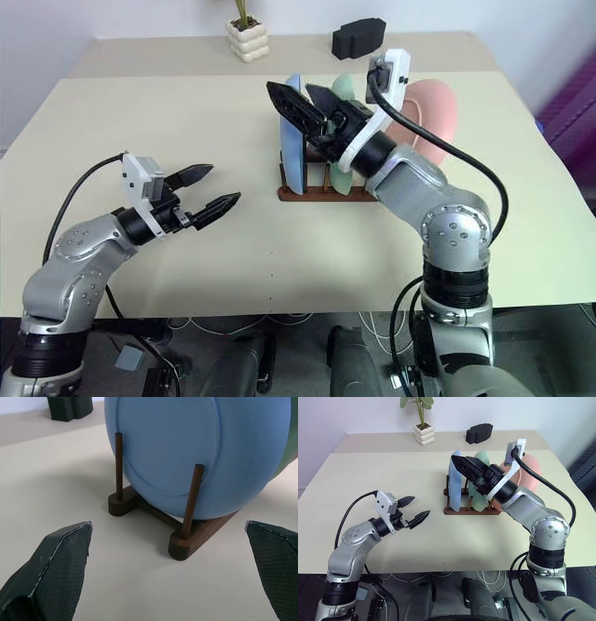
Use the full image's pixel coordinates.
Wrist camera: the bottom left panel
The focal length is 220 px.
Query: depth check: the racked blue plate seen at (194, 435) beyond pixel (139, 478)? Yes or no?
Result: No.
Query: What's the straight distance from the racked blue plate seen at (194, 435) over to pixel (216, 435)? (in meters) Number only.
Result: 0.018
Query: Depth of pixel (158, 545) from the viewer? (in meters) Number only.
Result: 0.229
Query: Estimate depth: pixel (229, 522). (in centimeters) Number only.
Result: 26.5
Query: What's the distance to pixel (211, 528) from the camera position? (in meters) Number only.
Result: 0.231
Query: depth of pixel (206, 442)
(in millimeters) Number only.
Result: 165
